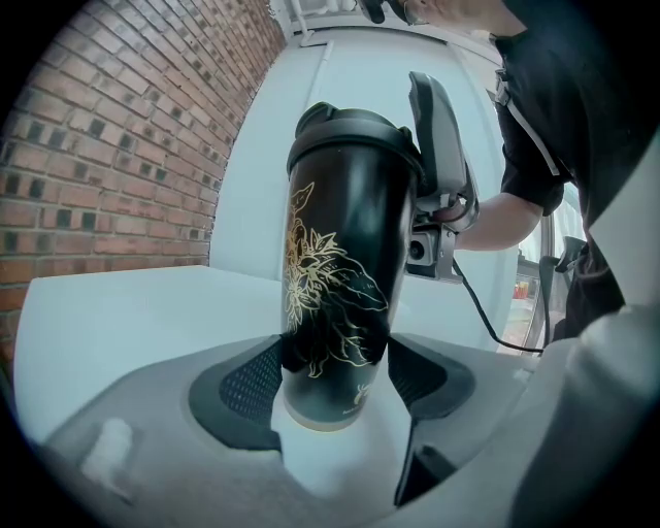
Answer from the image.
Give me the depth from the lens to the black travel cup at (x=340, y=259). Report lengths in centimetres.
The black travel cup at (x=340, y=259) sits about 8.1 cm away.
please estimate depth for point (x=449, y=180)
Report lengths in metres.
That's 0.078 m.
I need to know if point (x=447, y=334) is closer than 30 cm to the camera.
No.
